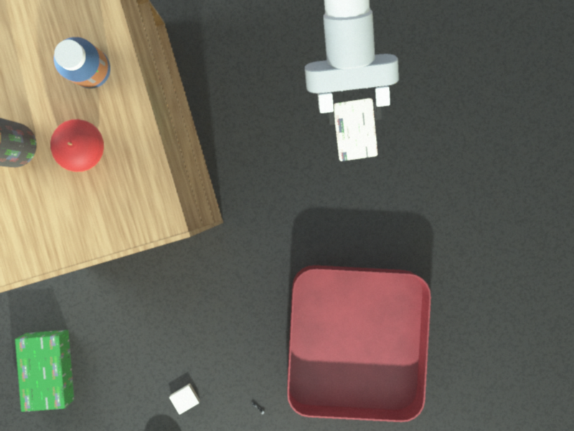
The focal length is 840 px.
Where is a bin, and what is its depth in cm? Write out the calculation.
Location: (358, 343)
Edge pixels: (290, 340), (427, 347)
Apparent size = sqrt((427 - 290)**2 + (347 - 340)**2) = 137 px
Real size ~ 24.5 cm
Distance = focal length * real size / apparent size = 840 * 24.5 / 137 = 150.2 cm
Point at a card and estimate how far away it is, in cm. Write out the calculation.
Location: (355, 129)
Edge pixels: (352, 101), (358, 157)
Apparent size = sqrt((358 - 352)**2 + (157 - 101)**2) = 56 px
Real size ~ 8.3 cm
Distance = focal length * real size / apparent size = 840 * 8.3 / 56 = 124.5 cm
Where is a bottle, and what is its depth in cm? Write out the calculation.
Location: (82, 62)
Edge pixels: (70, 80), (93, 45)
Apparent size = sqrt((93 - 70)**2 + (80 - 45)**2) = 42 px
Real size ~ 4.5 cm
Distance = focal length * real size / apparent size = 840 * 4.5 / 42 = 90.0 cm
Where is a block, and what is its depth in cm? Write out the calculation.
Location: (184, 399)
Edge pixels: (174, 405), (195, 392)
Apparent size = sqrt((195 - 174)**2 + (405 - 392)**2) = 25 px
Real size ~ 4.3 cm
Distance = focal length * real size / apparent size = 840 * 4.3 / 25 = 144.5 cm
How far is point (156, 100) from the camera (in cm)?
117.0
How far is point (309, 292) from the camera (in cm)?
152.9
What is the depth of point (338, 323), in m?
1.530
